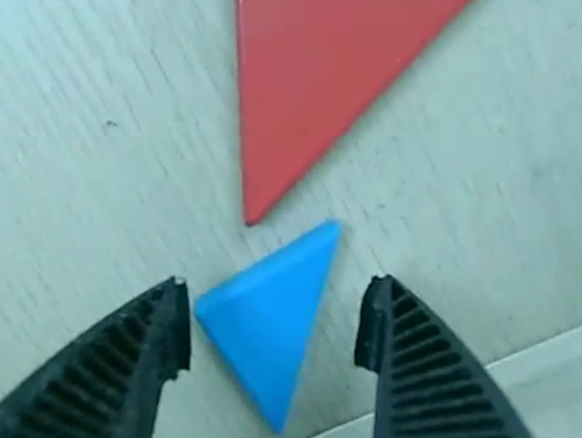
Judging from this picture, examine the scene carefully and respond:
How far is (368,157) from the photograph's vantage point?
13.2 centimetres

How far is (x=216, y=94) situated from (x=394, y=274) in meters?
0.054

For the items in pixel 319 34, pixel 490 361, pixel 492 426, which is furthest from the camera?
pixel 490 361

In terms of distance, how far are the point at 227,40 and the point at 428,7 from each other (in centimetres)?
3.8

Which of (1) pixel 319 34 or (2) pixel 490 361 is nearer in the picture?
(1) pixel 319 34

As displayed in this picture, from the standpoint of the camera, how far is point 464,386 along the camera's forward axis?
9.9 centimetres

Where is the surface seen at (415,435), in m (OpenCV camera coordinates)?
(0.017, 0.030, 0.090)

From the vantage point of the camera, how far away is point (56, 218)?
4.99 inches

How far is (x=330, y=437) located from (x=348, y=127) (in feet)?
0.224

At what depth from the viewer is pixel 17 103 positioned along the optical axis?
12.1cm

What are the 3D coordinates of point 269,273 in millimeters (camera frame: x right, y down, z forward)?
(-4, 11, 130)

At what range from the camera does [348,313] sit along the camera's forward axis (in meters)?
0.140

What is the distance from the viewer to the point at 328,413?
0.472ft

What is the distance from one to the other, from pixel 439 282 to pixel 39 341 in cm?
8.7

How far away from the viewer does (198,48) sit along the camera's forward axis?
0.404ft

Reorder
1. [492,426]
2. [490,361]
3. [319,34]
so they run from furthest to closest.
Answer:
1. [490,361]
2. [319,34]
3. [492,426]

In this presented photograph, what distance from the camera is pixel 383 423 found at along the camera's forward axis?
9.3cm

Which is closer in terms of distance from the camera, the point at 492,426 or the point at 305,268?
the point at 492,426

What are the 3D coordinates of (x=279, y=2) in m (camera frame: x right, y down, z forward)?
(-0.002, -0.040, 0.118)

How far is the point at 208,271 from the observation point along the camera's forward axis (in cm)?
13.3

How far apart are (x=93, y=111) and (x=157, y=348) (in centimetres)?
4.9
